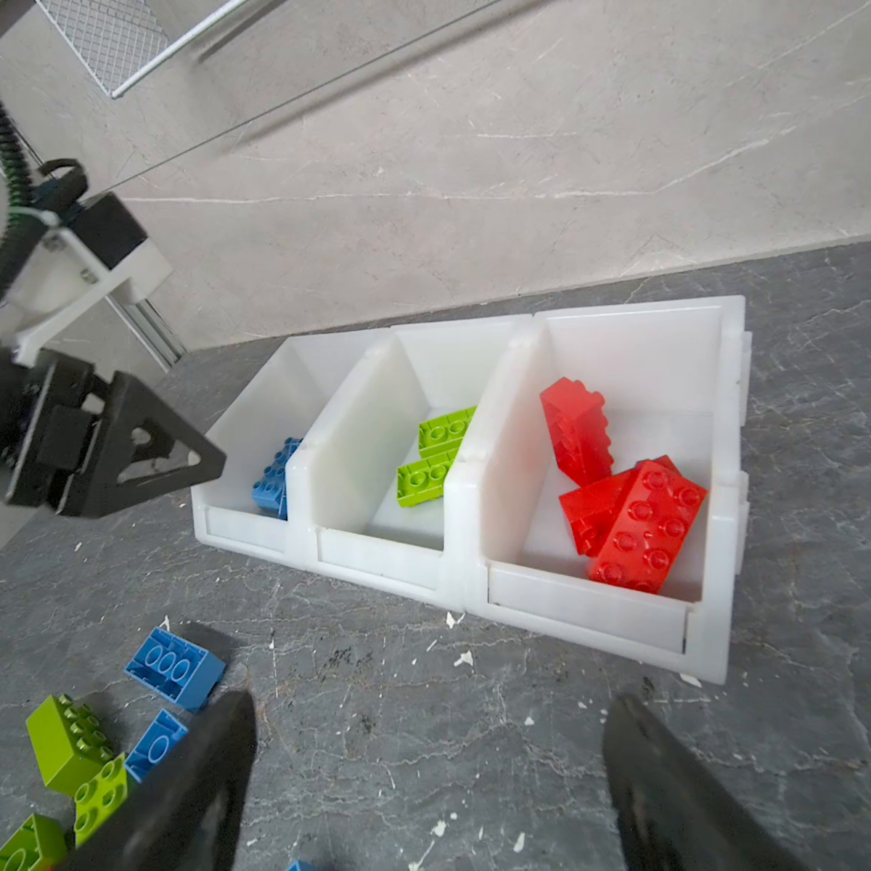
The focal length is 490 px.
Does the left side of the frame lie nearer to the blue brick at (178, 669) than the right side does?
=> yes
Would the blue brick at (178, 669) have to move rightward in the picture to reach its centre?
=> yes
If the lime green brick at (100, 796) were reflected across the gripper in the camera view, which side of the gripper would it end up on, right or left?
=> right
